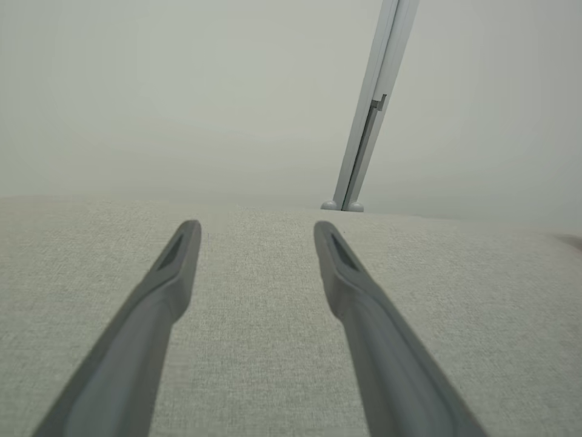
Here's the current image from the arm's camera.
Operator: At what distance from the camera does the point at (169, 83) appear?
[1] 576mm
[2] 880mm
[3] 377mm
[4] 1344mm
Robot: [1] 576mm
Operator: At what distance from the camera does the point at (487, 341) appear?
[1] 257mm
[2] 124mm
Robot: [1] 257mm
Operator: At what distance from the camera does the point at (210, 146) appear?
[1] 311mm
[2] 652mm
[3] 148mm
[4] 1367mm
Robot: [2] 652mm
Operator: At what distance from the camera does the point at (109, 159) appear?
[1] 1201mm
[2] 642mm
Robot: [2] 642mm
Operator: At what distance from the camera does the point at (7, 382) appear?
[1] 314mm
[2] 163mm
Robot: [2] 163mm
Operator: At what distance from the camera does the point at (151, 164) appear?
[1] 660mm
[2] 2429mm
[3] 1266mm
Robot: [1] 660mm
